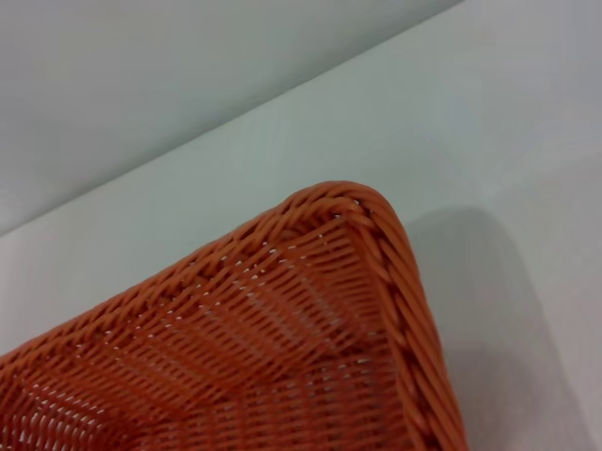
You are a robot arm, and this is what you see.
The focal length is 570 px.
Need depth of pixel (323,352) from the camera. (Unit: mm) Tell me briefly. 297 millimetres, roughly.
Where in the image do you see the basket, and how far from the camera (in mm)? (283,349), 299 millimetres
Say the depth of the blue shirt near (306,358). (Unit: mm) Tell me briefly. I don't see a blue shirt.
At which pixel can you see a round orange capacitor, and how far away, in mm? I can't find the round orange capacitor in this picture.
